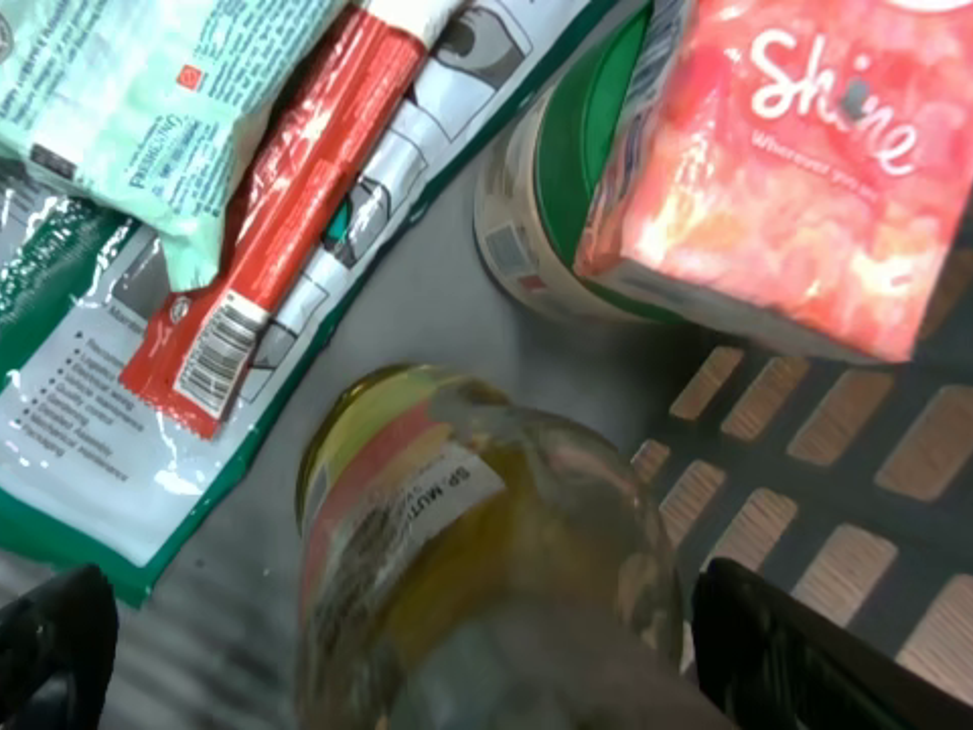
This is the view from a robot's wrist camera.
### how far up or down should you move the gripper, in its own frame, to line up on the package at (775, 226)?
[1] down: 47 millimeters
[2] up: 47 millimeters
2

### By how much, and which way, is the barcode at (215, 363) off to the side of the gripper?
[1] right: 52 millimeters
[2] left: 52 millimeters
2

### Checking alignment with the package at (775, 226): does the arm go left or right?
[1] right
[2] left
1

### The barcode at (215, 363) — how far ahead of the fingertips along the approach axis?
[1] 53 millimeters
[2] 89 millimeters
2

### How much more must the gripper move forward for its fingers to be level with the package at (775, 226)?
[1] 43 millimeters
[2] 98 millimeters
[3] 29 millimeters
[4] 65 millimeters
3

